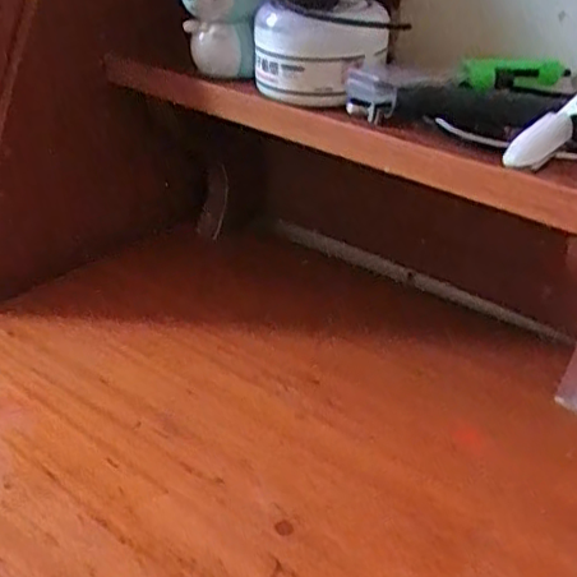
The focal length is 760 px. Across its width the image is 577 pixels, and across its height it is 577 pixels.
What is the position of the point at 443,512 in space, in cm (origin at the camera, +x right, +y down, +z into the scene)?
(9.1, 13.2, 45.0)

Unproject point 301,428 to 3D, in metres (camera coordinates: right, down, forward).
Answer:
(0.009, 0.092, 0.500)

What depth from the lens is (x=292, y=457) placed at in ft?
1.565

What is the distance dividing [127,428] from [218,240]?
28.7 cm

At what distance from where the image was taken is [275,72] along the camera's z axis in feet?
1.690

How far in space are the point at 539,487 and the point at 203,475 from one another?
0.674ft

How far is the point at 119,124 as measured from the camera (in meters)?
0.562

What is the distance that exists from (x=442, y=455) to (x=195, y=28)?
0.343 metres

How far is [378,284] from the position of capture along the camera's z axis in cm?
69.8

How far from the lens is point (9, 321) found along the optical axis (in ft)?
1.949

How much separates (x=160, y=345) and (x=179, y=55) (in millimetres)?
223

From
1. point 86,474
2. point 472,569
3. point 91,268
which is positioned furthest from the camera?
point 91,268

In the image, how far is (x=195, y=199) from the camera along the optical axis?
0.687 m

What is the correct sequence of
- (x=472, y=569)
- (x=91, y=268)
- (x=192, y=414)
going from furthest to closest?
(x=91, y=268) > (x=192, y=414) > (x=472, y=569)

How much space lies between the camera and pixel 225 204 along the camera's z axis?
0.719 meters

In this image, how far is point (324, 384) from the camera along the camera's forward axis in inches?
21.41

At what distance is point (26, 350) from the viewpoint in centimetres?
56.3

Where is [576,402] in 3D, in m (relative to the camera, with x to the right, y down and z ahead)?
(0.193, 0.077, 0.518)

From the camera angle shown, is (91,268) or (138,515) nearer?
(138,515)

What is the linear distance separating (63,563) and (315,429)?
0.179m

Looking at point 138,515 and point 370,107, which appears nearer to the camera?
point 138,515

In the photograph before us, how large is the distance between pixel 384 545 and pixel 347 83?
283mm

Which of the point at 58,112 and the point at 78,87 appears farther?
the point at 58,112
